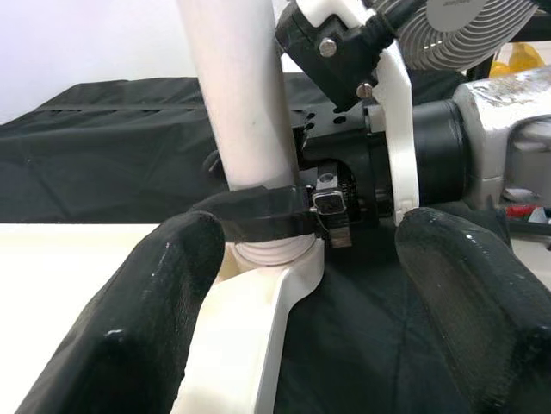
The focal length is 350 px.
[request] Which one's nearer, point <441, 295> or the leg @ <242, 95>?
[reply] Point <441, 295>
[request] Give the depth of point <329, 321> relative to the camera.
[reply] Around 17.9 centimeters
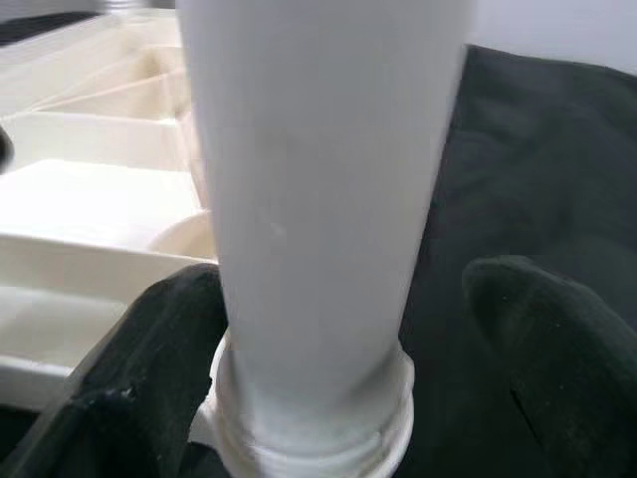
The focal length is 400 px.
[request] Give the depth of the leg @ <318, 199> relative to the camera.
[reply] Around 5.6 centimeters
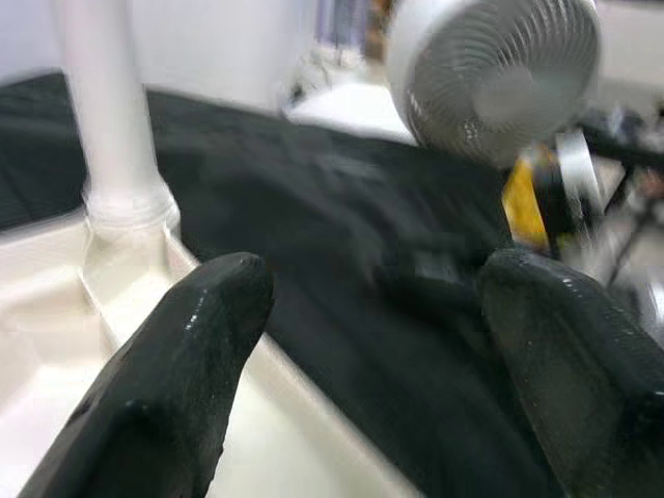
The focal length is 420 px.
[request] Give the depth of the fan @ <498, 78> relative to the camera.
[reply] Around 50.9 centimeters
